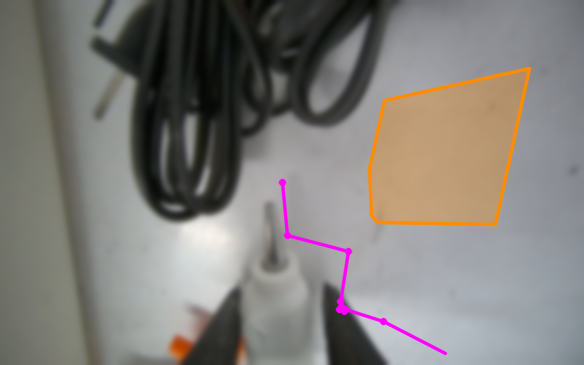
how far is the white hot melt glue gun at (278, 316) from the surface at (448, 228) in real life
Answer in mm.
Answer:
About 81 mm
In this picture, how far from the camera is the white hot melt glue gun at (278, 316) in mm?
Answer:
About 77 mm
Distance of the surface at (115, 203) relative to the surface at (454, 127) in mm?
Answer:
About 141 mm
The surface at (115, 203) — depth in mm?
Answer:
About 87 mm
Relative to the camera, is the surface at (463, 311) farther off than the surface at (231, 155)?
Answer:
Yep
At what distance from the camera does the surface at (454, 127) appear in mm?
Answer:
About 79 mm
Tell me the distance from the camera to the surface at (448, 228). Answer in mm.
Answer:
About 90 mm
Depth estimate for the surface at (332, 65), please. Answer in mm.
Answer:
About 73 mm
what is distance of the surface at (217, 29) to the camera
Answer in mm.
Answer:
About 60 mm
